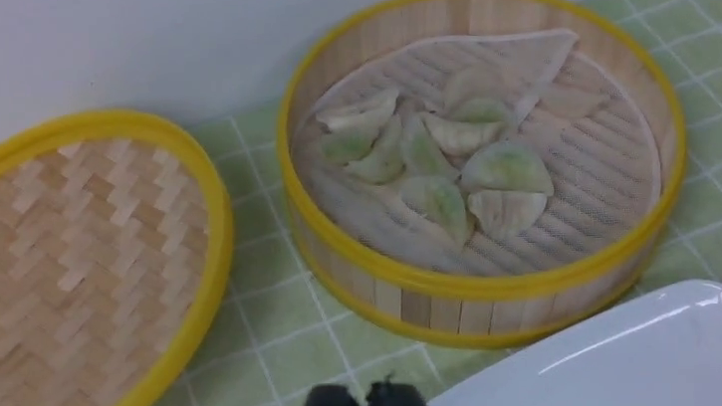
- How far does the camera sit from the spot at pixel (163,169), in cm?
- It's roughly 57.8 centimetres from the lens.
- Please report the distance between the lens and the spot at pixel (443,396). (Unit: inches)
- That's 20.0 inches.
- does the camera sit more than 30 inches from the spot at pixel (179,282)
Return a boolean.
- false
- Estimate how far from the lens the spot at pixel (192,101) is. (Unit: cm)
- 66.4 centimetres or so.
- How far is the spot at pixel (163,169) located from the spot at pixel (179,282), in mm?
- It's about 94 millimetres.
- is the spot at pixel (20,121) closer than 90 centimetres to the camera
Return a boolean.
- true
